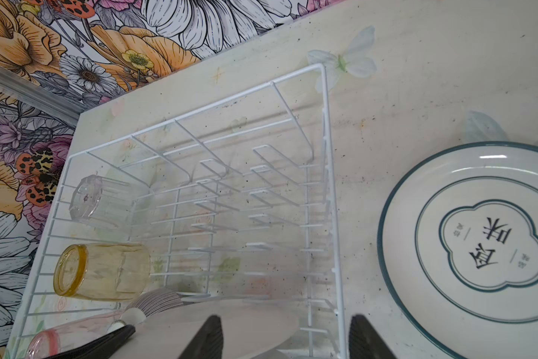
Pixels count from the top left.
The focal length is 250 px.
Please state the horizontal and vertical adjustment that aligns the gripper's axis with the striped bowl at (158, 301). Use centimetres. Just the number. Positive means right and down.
-15.8, 17.9
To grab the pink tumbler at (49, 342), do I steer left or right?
left
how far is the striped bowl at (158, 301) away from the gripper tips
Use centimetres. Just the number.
28.9
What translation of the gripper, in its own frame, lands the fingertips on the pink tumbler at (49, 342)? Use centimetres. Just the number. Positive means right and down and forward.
-28.0, 20.5, 13.1
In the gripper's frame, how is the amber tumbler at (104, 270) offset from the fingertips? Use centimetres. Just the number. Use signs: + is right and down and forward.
-23.4, 15.4, 18.8
